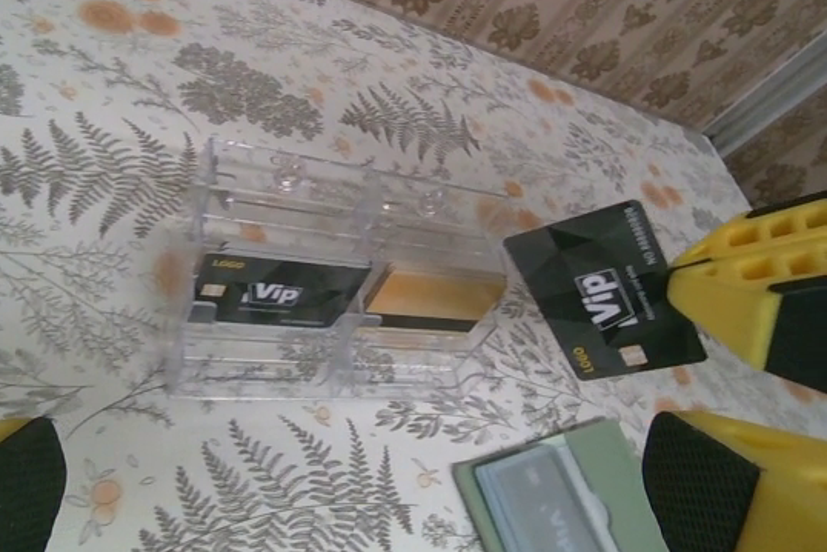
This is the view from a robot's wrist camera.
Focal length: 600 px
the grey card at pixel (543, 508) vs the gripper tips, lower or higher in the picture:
lower
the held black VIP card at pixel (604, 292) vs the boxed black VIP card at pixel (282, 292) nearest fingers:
held black VIP card
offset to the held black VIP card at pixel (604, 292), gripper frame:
right by 102 mm / down by 55 mm / forward by 130 mm
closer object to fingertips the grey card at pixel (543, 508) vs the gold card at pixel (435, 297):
gold card
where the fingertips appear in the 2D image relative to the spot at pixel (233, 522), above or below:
above
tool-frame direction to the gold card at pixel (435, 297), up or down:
down
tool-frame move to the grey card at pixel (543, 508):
right by 124 mm / down by 248 mm / forward by 186 mm
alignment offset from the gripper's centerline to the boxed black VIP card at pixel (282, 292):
left by 34 mm / down by 104 mm
